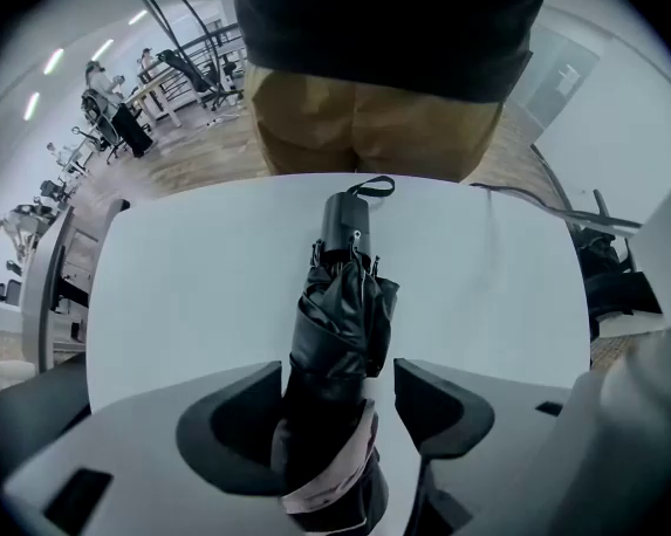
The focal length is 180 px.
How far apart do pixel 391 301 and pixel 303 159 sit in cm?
28.9

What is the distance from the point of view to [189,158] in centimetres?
131.7

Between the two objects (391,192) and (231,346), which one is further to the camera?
(391,192)

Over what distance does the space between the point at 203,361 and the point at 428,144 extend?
1.268 ft

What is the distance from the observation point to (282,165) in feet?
0.970

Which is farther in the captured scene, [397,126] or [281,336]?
[397,126]

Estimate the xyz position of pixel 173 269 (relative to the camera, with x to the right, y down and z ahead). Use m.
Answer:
(-0.170, 0.000, 0.148)

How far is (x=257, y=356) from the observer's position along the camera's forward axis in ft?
0.411

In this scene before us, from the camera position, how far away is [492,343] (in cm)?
12.2

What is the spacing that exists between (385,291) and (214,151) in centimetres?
201.9

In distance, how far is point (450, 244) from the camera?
0.152m

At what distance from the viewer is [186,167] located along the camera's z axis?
1.272 m

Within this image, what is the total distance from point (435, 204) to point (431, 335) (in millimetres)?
130

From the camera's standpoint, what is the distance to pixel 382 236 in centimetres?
15.5

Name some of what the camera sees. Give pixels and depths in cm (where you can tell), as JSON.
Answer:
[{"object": "white table", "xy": [186, 280], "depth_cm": 14.5}, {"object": "thin black cable", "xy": [526, 193]}, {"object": "folded black umbrella", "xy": [342, 320], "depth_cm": 8.3}]

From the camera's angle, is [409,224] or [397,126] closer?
[409,224]

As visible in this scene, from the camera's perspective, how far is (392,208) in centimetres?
16.4

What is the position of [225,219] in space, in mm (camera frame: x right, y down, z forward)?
(-114, -51, 164)
